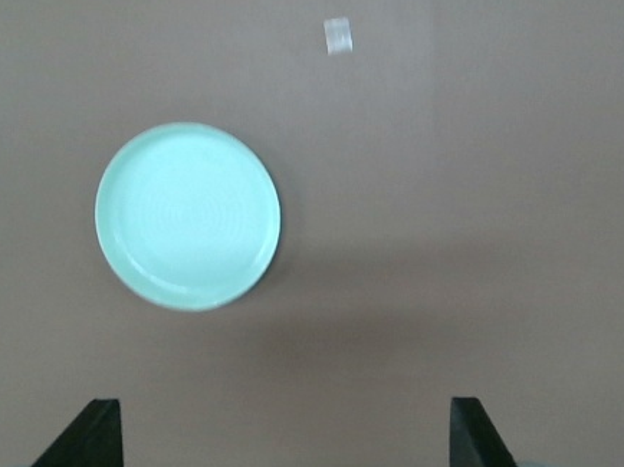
Quick one: lateral offset from the jaws to the plate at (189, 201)? Answer in centimeters. Leave out the unit. Positive means right.
-12.5
how far ahead along the gripper direction is the plate
Answer in centimeters. Leave out the unit.
40.3
Up or down from the gripper's aim in the wrist cam: how far to the plate? Answer in centimeters. Leave out the unit. Positive means down.
-2.5
